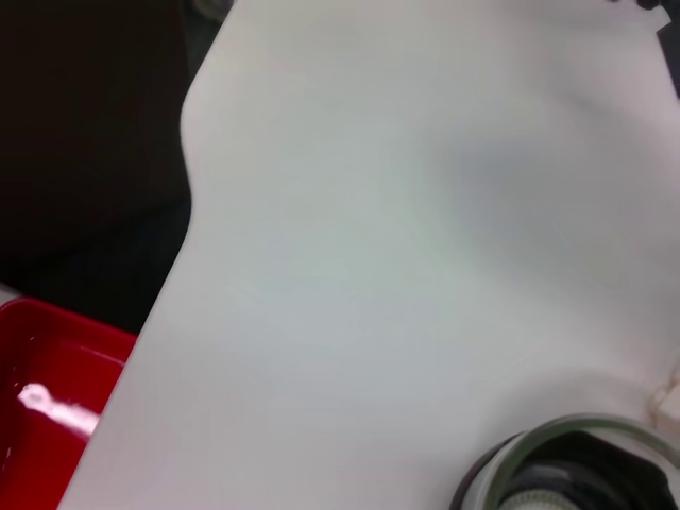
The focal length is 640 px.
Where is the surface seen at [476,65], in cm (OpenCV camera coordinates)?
(5.9, -8.7, 29.2)

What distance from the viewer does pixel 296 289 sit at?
23.8 cm

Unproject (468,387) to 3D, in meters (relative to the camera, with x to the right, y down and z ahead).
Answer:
(0.044, 0.047, 0.231)

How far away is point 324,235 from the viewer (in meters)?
0.248

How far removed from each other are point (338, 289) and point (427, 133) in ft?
0.271

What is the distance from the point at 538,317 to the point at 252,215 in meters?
0.116

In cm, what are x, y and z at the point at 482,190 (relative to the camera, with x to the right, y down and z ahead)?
(5.6, -2.8, 26.6)

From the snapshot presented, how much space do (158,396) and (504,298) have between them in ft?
0.429

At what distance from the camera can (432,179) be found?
0.265m

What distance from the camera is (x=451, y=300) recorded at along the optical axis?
244mm

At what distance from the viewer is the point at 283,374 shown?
224mm

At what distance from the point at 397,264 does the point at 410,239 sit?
0.012 meters

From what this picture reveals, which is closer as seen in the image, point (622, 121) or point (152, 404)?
point (152, 404)

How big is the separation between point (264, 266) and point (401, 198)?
6.3cm

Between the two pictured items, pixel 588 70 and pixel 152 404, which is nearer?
pixel 152 404

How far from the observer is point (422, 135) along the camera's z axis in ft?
0.897

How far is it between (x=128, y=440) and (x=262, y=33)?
0.179 metres

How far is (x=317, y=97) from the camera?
0.902ft

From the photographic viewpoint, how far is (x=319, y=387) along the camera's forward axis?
22.4 centimetres

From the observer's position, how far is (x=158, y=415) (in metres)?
0.213
